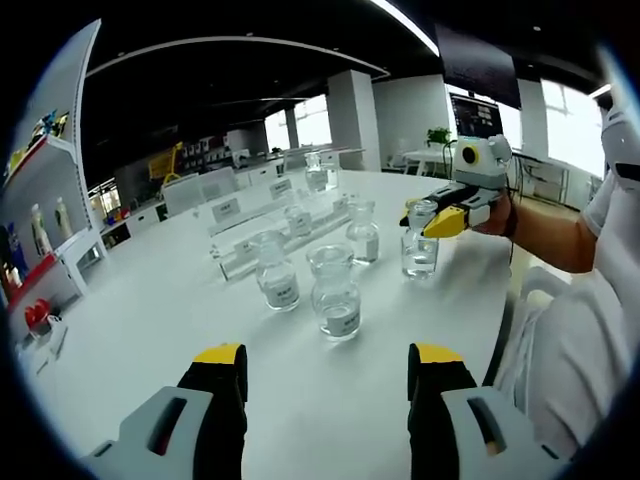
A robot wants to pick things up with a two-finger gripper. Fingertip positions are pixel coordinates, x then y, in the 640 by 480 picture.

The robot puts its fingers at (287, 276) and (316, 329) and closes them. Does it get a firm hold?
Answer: No

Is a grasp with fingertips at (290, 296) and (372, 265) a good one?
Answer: Yes

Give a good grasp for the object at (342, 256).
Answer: [[292, 301], [373, 266]]

